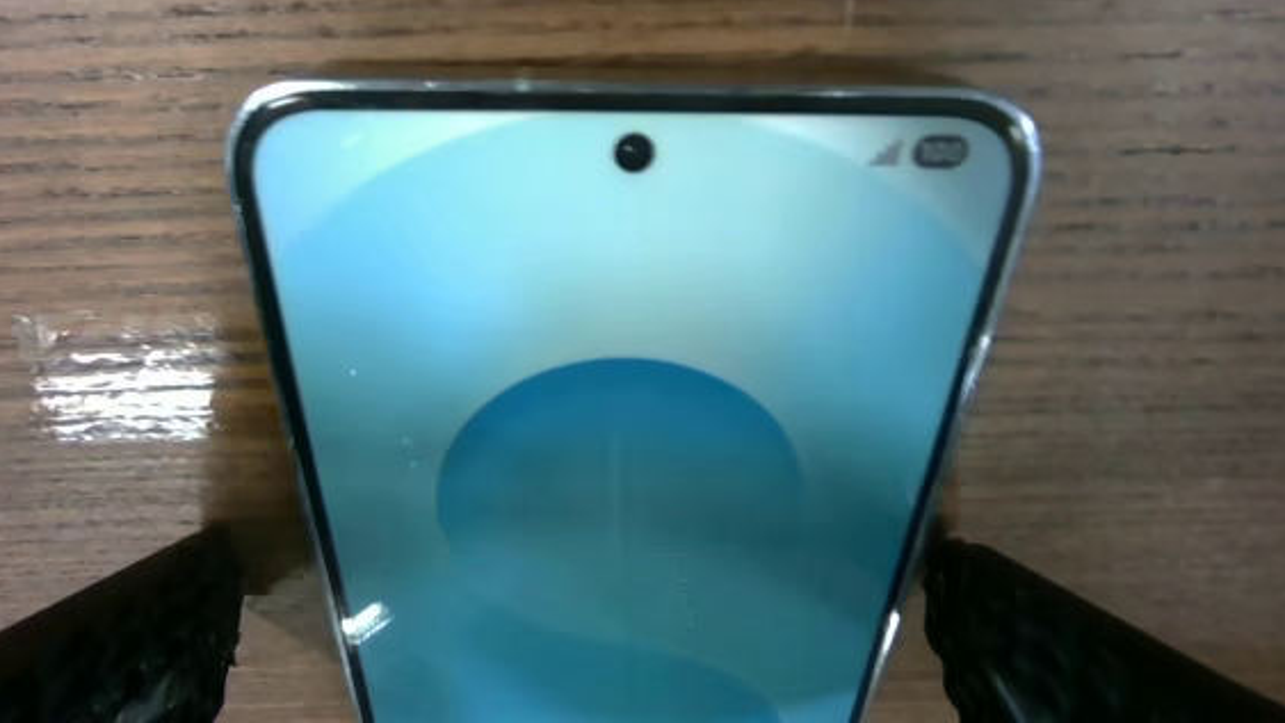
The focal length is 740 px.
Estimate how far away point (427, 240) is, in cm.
7.0
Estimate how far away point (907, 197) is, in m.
0.070
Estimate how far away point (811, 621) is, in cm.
9.8
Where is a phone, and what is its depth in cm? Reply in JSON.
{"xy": [628, 293], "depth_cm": 7.3}
